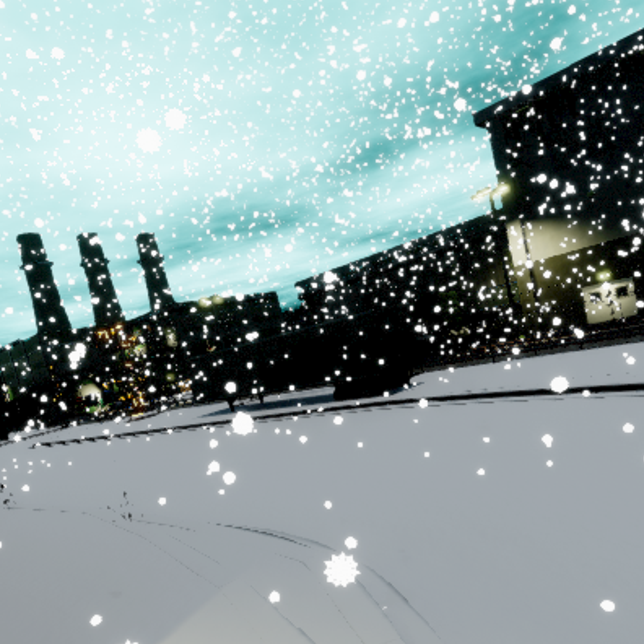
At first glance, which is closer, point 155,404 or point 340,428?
point 340,428

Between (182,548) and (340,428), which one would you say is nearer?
(182,548)

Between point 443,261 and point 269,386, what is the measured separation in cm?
3087

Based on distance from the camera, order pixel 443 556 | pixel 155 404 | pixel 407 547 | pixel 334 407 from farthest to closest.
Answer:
pixel 155 404 > pixel 334 407 > pixel 407 547 > pixel 443 556

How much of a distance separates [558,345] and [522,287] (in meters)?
13.4

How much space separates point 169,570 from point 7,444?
5826cm

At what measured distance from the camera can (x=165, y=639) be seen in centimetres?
529

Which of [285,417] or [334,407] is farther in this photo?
[285,417]

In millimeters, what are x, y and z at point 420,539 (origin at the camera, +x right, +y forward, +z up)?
(1407, 7070, -3138)

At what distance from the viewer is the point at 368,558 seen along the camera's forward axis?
6814 millimetres

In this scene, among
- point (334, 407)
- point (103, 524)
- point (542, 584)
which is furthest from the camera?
point (334, 407)

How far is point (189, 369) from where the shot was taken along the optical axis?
32.1m

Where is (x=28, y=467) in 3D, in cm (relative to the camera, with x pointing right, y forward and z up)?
(-1639, 2826, -826)

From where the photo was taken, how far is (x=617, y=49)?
106 feet

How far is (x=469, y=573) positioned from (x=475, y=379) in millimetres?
15307

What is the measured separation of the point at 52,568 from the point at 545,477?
873cm

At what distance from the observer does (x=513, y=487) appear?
8.34m

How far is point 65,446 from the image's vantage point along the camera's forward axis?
119ft

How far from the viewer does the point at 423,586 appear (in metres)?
5.72

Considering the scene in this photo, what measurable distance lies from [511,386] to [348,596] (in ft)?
42.3

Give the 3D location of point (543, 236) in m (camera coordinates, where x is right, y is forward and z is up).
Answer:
(15.16, 36.67, 5.51)

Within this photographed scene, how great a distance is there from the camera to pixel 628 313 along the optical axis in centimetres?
3363

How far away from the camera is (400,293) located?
46.8 meters
